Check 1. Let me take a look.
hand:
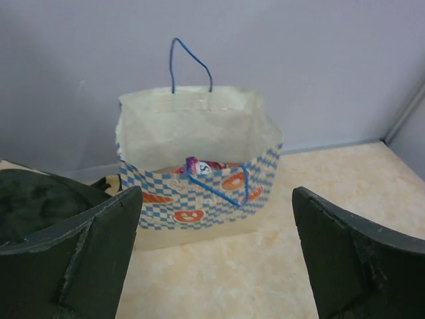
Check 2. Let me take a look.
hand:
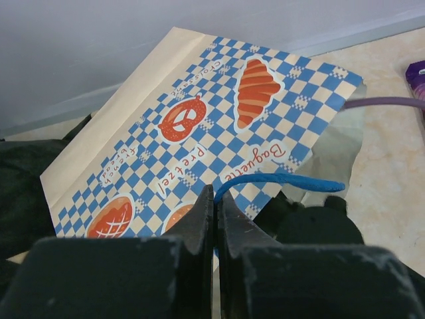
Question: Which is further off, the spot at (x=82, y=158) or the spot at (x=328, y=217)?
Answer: the spot at (x=82, y=158)

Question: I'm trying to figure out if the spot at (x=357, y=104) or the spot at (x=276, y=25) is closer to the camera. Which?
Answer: the spot at (x=357, y=104)

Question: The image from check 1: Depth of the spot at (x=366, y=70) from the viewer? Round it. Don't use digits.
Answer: twenty-eight inches

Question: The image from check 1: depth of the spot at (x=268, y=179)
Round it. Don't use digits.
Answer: eighteen inches

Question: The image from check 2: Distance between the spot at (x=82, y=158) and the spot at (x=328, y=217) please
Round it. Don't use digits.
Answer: eleven inches

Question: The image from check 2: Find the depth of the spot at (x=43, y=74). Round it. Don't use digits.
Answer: seventeen inches

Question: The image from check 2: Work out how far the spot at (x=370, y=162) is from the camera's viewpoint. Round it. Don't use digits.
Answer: sixteen inches

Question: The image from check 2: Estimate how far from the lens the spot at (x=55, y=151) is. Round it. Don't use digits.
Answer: fifteen inches

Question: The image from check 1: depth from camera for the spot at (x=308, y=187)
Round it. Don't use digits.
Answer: twenty-eight inches

